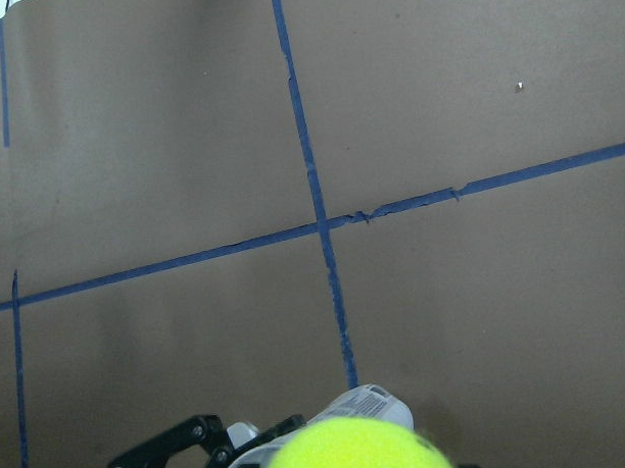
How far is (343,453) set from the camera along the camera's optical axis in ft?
0.48

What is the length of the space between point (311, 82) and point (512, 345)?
31.3 cm

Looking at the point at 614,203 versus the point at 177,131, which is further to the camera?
the point at 177,131

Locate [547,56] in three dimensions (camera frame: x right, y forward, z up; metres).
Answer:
(0.206, 0.410, 0.156)

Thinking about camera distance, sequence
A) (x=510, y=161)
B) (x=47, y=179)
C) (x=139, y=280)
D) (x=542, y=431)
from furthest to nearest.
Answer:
(x=47, y=179) > (x=139, y=280) > (x=510, y=161) > (x=542, y=431)

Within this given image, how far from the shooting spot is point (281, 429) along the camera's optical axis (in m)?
0.27

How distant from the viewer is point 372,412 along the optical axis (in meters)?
0.35

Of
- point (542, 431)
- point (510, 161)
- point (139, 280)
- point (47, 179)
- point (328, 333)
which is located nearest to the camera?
point (542, 431)

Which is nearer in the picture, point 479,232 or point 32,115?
point 479,232

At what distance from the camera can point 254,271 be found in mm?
477

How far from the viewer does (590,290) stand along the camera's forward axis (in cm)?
37.6

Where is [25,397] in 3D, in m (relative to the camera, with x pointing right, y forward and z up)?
(-0.336, 0.554, -0.191)

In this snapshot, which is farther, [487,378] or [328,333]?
[328,333]

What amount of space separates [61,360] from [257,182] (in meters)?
0.31

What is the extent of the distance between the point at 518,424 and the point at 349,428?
28.6 cm

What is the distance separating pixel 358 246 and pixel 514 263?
0.445ft

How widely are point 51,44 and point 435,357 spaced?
0.60 metres

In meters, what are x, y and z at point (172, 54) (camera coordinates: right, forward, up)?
(-0.162, 0.547, 0.208)

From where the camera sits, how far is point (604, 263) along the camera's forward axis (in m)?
0.38

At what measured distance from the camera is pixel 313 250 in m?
0.46

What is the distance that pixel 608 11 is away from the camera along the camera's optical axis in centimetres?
39.8

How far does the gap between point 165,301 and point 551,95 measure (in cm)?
42.4

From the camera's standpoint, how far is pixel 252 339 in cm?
46.8
